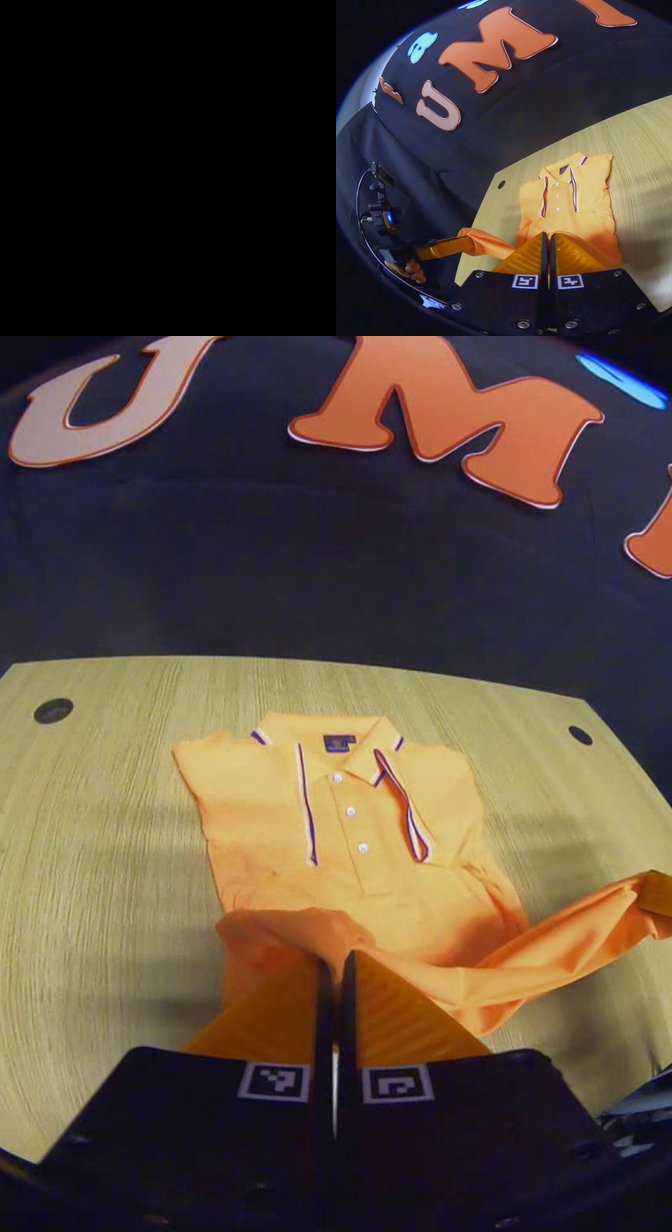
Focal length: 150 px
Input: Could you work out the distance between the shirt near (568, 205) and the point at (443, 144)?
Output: 74.5 cm
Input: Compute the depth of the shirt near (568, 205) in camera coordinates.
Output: 30.6 cm
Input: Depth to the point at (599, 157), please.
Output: 32.4 cm
